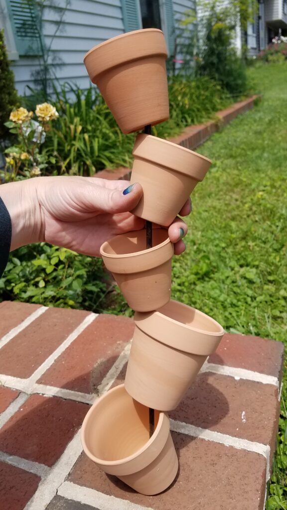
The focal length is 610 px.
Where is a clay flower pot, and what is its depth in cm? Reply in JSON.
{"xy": [168, 353], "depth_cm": 51.5}
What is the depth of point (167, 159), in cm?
48.5
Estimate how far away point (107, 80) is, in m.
0.487
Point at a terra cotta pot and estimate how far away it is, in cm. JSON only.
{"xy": [130, 443], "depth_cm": 58.7}
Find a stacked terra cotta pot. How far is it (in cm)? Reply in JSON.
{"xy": [145, 275], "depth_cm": 51.3}
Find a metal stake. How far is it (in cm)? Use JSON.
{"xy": [148, 243], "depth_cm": 53.0}
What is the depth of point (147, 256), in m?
0.503
